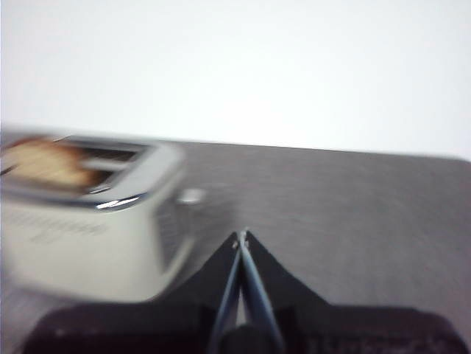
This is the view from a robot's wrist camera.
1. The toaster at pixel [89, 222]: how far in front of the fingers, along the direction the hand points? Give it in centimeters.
~22.2 centimeters.
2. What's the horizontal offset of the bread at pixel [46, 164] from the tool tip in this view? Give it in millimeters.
233 millimeters to the left.
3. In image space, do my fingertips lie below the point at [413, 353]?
No.
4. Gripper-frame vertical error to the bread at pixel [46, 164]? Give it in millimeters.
59 millimeters down.
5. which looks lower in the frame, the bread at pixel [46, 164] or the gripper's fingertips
The gripper's fingertips.
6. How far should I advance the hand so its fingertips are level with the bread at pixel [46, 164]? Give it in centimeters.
~27.4 centimeters.
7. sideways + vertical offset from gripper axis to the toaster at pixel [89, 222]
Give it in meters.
0.169 meters to the left, 0.110 meters down.
